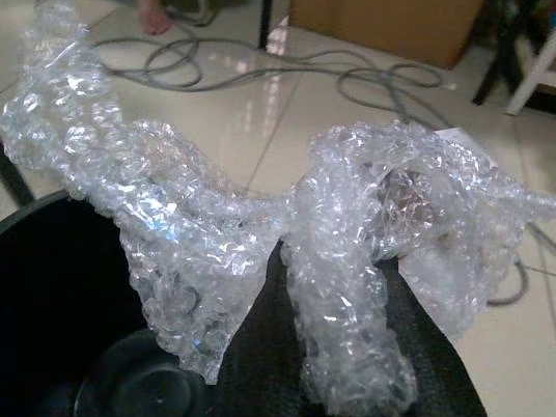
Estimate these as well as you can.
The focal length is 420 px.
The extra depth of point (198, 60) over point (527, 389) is 47.0 centimetres.
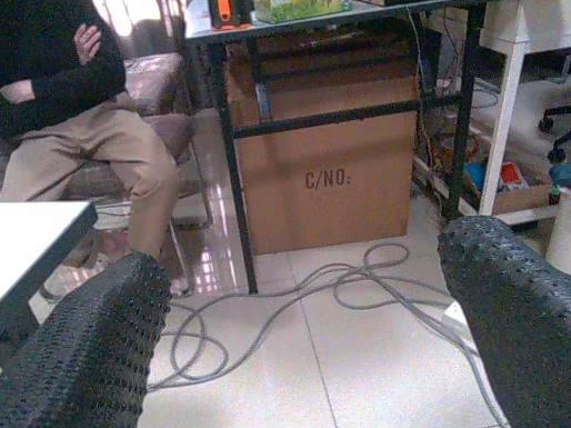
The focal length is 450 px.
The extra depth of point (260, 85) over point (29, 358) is 101.1 centimetres.
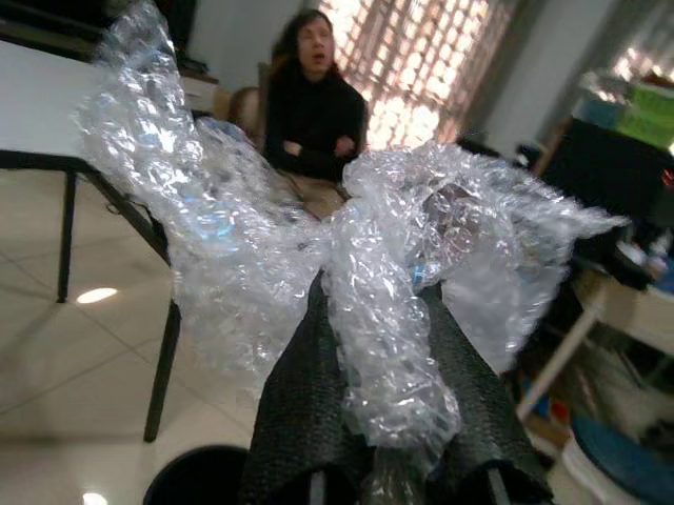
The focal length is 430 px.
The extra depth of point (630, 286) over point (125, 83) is 100.8 centimetres.
